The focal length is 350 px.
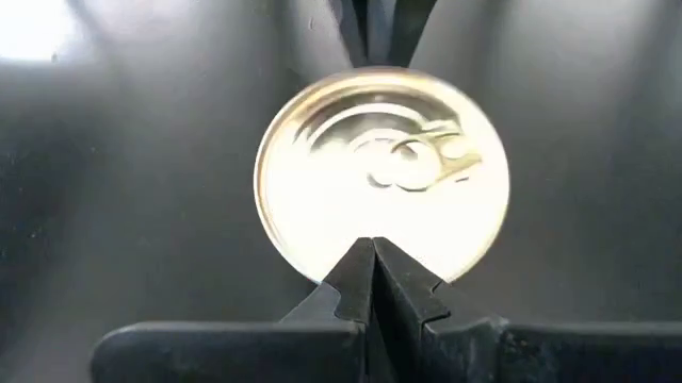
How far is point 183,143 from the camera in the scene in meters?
0.182

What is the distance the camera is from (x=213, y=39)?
21.9 centimetres

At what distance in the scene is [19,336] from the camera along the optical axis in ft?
0.464

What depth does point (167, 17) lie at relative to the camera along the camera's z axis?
0.231m

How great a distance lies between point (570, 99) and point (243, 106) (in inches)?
7.08

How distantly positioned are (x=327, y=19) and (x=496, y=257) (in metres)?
0.176

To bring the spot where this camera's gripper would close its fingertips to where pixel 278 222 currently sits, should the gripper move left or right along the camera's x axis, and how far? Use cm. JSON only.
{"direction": "left", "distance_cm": 3.3}

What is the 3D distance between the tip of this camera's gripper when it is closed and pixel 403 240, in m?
0.018

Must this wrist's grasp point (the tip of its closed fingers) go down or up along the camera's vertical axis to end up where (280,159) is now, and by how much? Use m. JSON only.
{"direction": "up", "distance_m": 0.032}

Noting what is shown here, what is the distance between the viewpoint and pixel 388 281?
0.267 feet

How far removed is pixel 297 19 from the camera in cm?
22.5

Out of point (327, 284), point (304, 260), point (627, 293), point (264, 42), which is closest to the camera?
point (327, 284)

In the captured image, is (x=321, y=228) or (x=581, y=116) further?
(x=581, y=116)

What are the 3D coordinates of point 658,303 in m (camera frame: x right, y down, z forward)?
(0.127, 0.044, 0.138)

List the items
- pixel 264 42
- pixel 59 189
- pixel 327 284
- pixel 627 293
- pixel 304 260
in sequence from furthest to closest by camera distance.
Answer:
pixel 264 42 > pixel 59 189 > pixel 627 293 > pixel 304 260 > pixel 327 284

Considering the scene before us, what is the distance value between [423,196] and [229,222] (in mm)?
90

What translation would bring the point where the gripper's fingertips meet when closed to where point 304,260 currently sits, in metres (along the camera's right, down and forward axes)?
(-0.024, 0.004, 0.011)

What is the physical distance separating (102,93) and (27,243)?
93 mm

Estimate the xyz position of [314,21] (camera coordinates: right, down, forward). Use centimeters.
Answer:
(-1.8, -11.2, 22.3)

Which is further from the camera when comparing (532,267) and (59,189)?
(59,189)

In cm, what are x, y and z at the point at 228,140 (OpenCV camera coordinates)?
(-6.0, -2.8, 18.2)

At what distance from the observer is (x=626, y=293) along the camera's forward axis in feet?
0.461

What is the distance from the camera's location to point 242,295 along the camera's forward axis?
0.478 ft

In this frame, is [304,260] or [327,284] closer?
[327,284]

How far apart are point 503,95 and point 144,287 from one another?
20.3 centimetres

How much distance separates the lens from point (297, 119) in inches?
4.95

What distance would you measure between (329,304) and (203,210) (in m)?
0.120
